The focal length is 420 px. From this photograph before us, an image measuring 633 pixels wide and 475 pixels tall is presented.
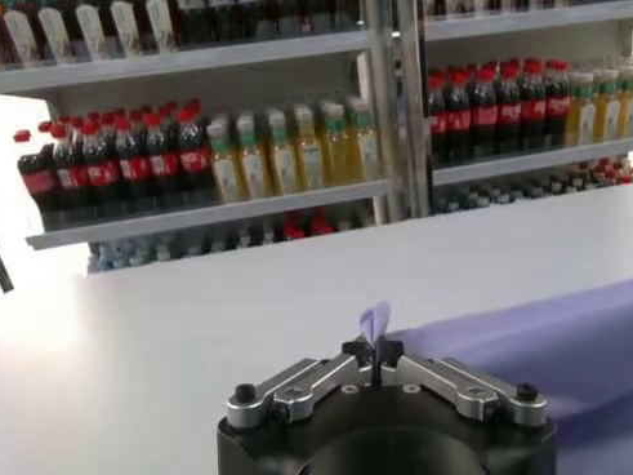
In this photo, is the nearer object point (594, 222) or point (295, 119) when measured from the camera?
point (594, 222)

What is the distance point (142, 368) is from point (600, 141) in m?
1.283

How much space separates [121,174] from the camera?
1.058 m

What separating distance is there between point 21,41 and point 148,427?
1.004m

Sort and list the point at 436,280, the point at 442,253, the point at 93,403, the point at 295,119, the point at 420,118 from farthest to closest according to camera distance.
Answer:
the point at 295,119
the point at 420,118
the point at 442,253
the point at 436,280
the point at 93,403

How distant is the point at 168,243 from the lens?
1285 millimetres

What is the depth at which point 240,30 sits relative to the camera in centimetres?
101.0

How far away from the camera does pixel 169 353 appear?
1.240 feet

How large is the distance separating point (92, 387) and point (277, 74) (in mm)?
1148

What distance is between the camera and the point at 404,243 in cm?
51.8

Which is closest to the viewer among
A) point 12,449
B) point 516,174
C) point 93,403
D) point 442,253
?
point 12,449

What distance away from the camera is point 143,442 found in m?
0.285

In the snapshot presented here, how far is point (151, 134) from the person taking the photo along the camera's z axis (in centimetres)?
103.2

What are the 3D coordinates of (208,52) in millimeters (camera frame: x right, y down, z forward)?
(-241, -416, 974)

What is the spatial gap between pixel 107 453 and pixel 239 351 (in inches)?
4.59

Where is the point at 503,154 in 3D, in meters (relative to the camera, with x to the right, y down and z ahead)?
(0.522, -0.232, 1.141)

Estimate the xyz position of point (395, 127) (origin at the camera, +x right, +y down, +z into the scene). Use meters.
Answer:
(0.188, -0.261, 0.993)

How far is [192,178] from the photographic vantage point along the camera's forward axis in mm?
1074

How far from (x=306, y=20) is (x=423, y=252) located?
76.8 centimetres

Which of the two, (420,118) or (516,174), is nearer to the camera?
(420,118)

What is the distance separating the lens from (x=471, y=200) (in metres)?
1.269

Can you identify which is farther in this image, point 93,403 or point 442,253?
point 442,253

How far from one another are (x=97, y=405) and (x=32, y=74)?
91.4cm
